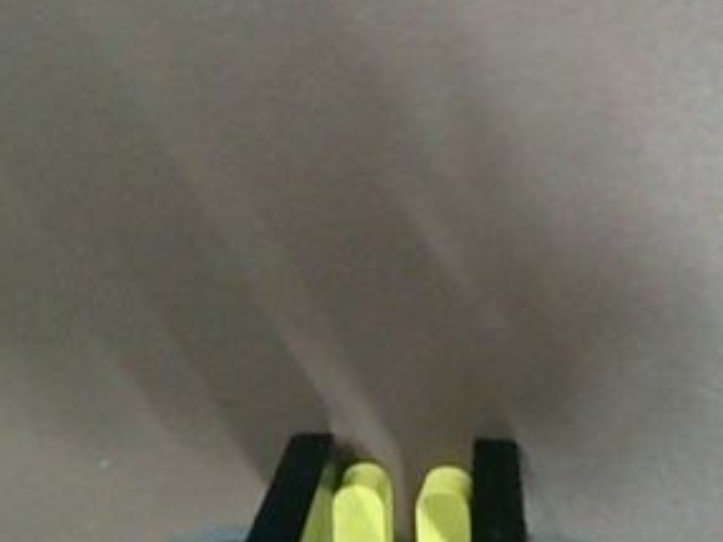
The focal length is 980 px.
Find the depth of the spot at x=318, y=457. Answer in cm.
It's roughly 16 centimetres from the lens.
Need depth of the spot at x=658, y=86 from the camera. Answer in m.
Looks like 0.14 metres.
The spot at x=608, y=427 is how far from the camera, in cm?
The camera is 16 centimetres from the spot at x=608, y=427.
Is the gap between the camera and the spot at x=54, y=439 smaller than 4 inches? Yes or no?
No
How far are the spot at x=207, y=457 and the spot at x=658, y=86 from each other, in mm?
Estimated: 97 millimetres.
